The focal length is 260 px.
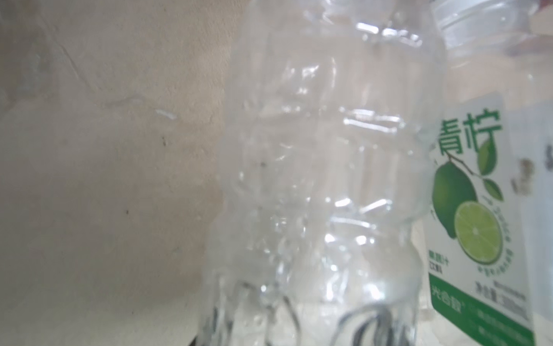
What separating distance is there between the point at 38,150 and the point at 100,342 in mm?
85

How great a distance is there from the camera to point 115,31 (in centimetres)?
12.4

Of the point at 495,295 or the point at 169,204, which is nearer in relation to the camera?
the point at 495,295

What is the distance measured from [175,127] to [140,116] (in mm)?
16

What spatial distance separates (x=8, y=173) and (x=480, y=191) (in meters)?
0.19

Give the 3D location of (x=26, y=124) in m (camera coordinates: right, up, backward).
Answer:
(-0.108, 0.020, -0.122)

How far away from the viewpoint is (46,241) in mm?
123

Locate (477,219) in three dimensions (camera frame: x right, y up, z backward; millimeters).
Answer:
(78, -17, -94)

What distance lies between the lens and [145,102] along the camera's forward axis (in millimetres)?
125

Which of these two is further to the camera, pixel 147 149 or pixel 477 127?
pixel 147 149

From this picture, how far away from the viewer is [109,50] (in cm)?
12.4

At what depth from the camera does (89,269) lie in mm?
124

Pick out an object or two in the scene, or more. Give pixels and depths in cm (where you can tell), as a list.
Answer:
- lime-label bottle (541, 190): 7.3 cm
- clear ribbed bottle (322, 152)

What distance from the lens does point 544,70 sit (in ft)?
0.24

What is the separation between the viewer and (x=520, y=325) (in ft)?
0.27

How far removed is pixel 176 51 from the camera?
12.6cm

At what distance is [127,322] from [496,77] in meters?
0.18
